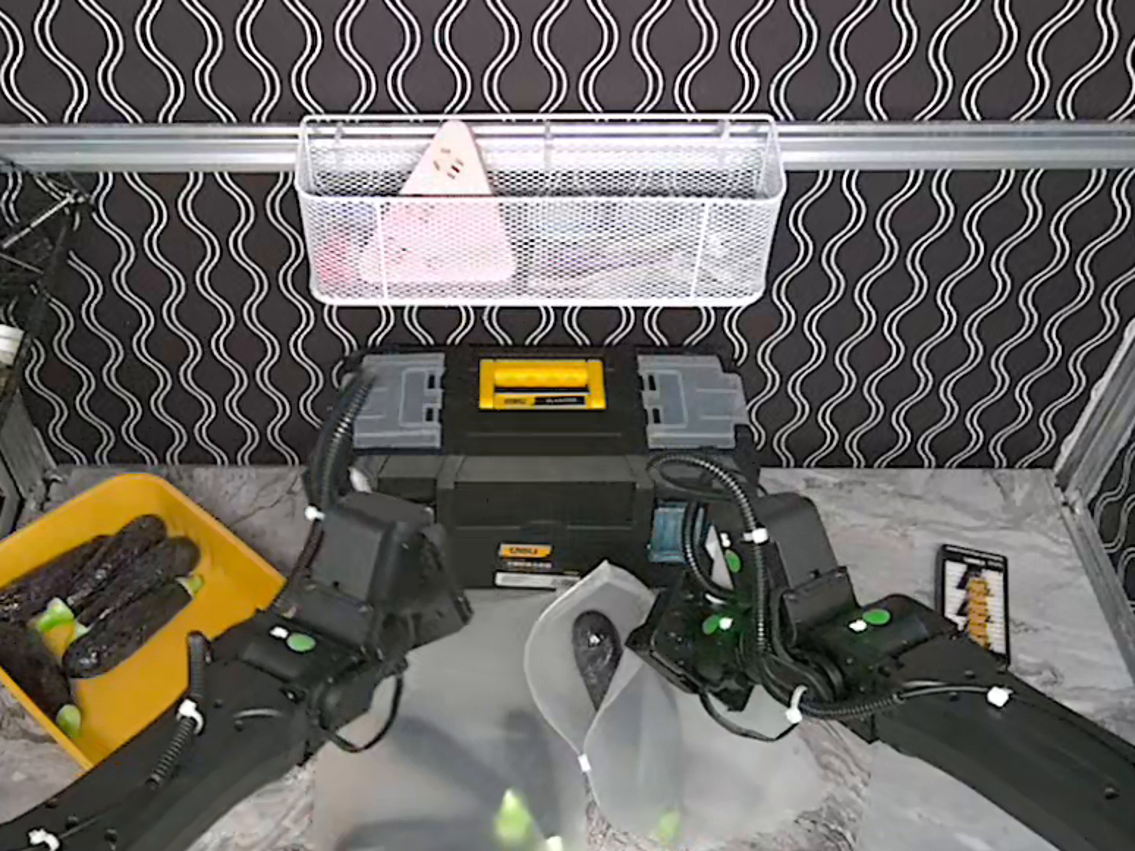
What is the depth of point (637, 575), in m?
0.910
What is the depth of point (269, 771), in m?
0.589
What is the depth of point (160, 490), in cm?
112.9
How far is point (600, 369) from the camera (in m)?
1.072
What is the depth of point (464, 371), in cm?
107.0
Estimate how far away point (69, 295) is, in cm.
109.6
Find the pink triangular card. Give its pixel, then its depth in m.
(446, 226), 0.883 m
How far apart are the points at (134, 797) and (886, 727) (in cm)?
39.6
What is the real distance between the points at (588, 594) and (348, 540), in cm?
29.7
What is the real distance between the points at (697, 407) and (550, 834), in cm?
42.1
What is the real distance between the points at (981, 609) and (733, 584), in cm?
50.8
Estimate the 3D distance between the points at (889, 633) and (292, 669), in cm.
34.5
